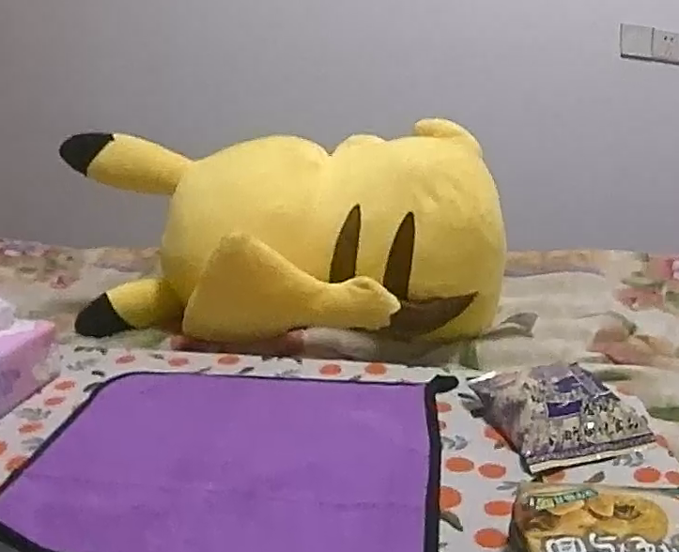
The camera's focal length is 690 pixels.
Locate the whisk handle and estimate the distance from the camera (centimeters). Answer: No whisk handle in view, so I can't say.
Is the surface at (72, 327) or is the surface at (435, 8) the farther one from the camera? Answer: I'd go with the surface at (435, 8).
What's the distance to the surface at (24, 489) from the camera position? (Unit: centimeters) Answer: 41.8 centimetres or so.
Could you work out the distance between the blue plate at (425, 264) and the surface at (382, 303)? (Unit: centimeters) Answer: The camera can't see the blue plate from here.
